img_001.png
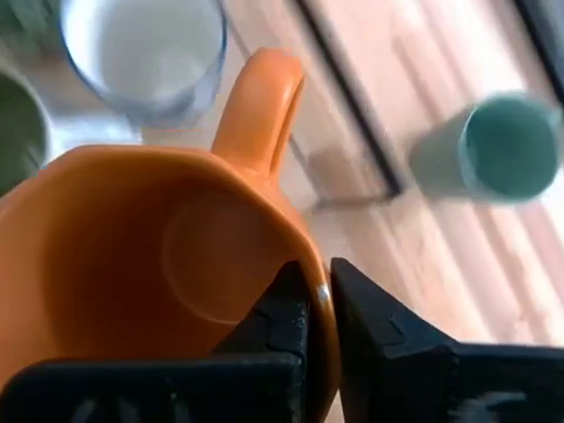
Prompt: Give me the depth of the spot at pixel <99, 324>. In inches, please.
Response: 4.8

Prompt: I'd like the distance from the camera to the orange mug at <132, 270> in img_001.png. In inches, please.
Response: 5.2

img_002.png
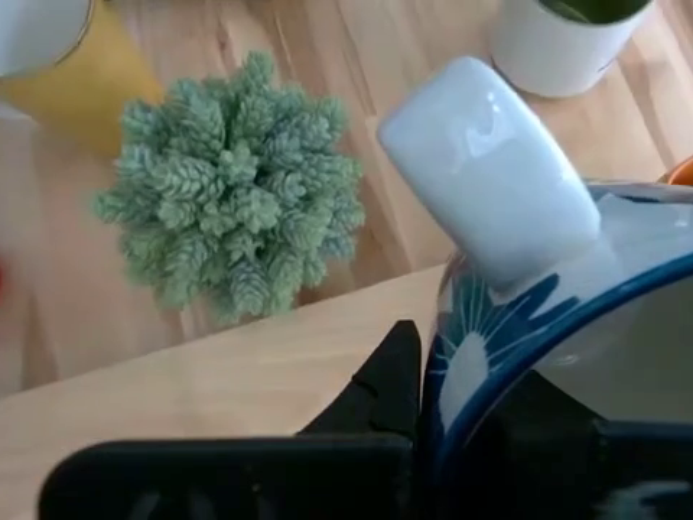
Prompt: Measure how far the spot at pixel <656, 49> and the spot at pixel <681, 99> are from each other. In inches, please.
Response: 1.9

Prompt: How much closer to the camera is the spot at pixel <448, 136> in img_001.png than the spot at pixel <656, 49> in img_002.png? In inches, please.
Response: 2.4

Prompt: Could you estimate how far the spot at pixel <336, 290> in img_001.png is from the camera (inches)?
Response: 3.7

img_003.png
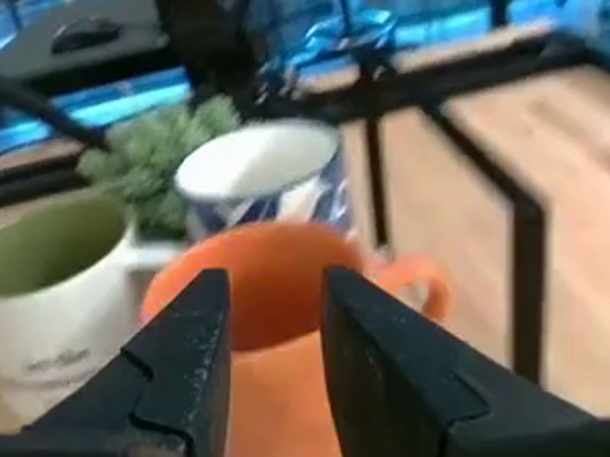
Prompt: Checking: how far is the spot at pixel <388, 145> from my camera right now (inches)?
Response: 26.2

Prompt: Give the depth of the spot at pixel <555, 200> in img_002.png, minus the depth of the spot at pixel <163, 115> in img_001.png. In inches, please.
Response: -5.4

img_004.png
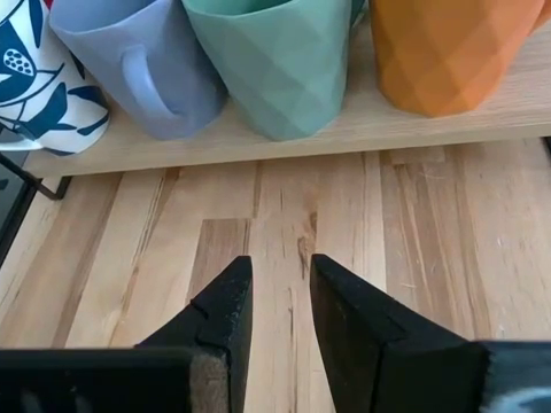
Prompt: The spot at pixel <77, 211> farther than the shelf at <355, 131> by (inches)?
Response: 3.0

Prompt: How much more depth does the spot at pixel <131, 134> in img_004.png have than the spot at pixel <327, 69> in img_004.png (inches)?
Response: 3.2

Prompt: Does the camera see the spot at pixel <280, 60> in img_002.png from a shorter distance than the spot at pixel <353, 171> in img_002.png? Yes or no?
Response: no

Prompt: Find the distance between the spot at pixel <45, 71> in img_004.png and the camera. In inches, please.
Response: 9.0

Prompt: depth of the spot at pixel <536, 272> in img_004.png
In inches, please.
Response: 8.8

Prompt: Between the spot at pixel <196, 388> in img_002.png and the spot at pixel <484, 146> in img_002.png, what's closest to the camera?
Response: spot at pixel <484, 146> in img_002.png

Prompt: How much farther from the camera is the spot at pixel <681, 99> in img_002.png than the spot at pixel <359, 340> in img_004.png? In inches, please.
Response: 11.2

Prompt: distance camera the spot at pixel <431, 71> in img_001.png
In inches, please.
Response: 15.2

